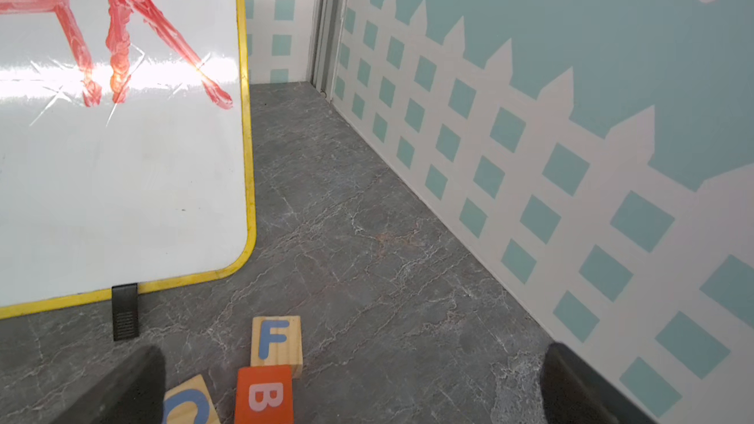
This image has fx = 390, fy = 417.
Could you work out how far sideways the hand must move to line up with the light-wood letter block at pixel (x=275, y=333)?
left by 4.7 centimetres
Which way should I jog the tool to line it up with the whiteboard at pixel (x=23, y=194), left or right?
left
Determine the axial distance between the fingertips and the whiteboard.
11.5 centimetres
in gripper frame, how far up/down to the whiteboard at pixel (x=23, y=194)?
down by 2.3 centimetres
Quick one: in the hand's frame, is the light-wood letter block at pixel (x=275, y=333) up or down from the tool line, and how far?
down by 10.4 centimetres
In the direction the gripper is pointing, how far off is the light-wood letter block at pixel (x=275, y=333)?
10.0 centimetres
